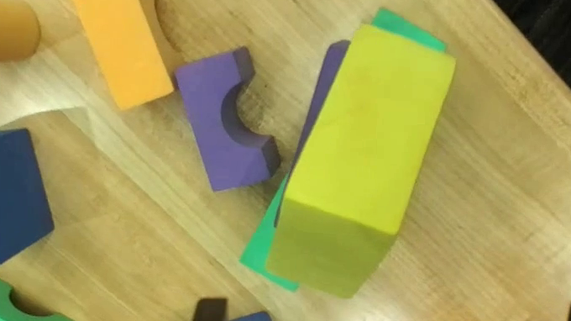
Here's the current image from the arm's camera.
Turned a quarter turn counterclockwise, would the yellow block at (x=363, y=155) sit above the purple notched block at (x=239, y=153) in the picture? yes
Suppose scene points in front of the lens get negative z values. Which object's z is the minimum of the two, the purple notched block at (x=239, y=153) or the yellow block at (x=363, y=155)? the purple notched block
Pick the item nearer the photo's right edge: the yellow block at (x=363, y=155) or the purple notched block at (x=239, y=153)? the yellow block
